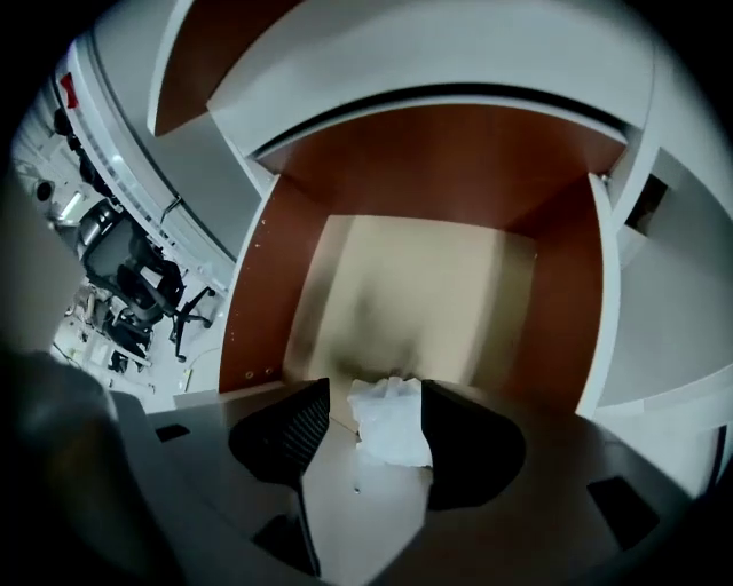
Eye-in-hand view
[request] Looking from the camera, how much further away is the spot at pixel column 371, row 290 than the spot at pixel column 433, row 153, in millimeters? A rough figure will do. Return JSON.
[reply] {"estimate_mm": 118}
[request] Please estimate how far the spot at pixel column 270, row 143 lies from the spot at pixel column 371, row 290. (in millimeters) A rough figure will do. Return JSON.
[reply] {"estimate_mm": 206}
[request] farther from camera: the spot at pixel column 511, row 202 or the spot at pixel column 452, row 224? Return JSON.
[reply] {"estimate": "spot at pixel column 452, row 224"}
